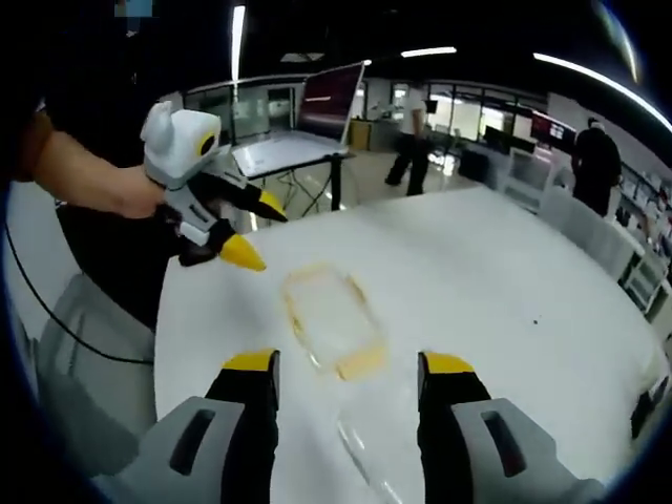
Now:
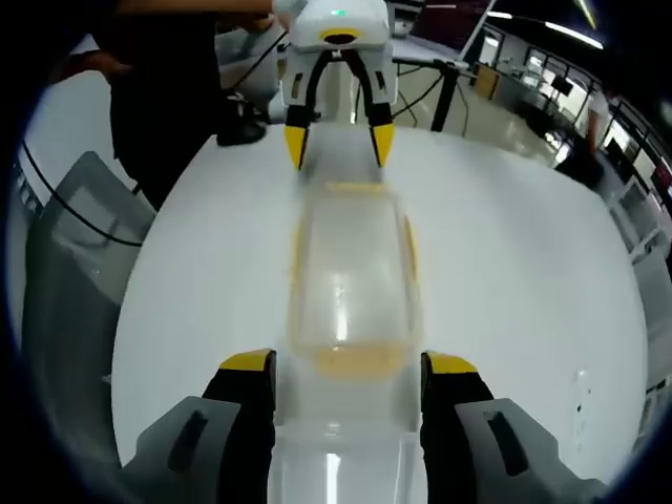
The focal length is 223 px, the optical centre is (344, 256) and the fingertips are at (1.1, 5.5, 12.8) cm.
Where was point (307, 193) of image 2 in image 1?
[277, 285]
